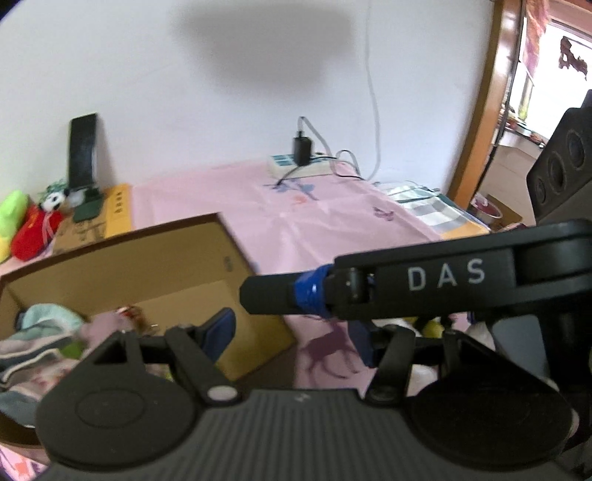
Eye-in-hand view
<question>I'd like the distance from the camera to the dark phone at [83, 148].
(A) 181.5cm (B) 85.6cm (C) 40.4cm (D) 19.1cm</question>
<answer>C</answer>
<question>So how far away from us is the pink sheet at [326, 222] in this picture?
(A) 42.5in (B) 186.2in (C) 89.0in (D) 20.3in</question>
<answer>D</answer>
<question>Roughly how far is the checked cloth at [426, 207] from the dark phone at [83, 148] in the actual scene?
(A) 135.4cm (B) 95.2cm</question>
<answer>B</answer>
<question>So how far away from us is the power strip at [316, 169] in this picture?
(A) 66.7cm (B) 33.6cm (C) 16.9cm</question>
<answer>A</answer>
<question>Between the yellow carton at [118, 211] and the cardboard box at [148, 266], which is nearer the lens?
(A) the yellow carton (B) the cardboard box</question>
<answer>B</answer>
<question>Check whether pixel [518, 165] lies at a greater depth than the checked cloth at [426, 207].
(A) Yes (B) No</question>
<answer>A</answer>
